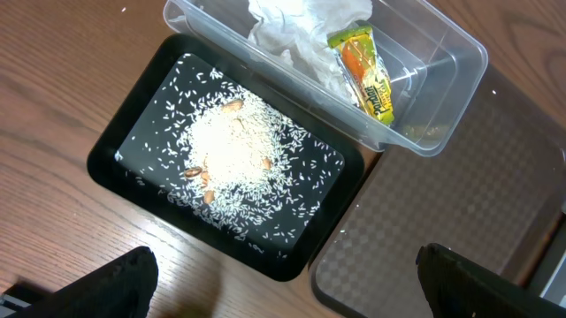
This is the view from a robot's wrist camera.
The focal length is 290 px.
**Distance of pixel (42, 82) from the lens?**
approximately 31.8 centimeters

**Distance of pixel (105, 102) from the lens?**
approximately 33.1 centimeters

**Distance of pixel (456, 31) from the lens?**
approximately 29.4 centimeters

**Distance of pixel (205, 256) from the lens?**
approximately 36.5 centimeters

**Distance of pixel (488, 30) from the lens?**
approximately 41.5 centimeters

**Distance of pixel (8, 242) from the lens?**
approximately 32.4 centimeters

